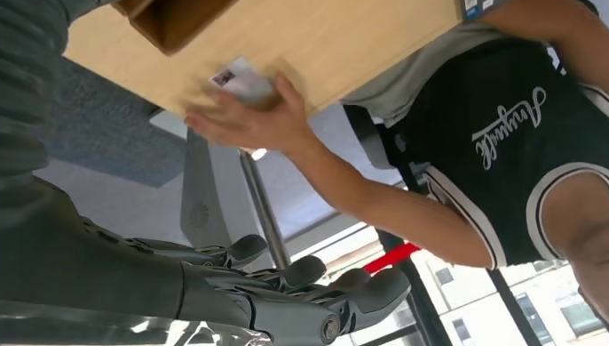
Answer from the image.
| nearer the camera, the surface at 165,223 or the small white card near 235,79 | The small white card near 235,79. |
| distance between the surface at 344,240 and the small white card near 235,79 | 3.752 metres. |
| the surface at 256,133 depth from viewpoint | 0.559 metres. |
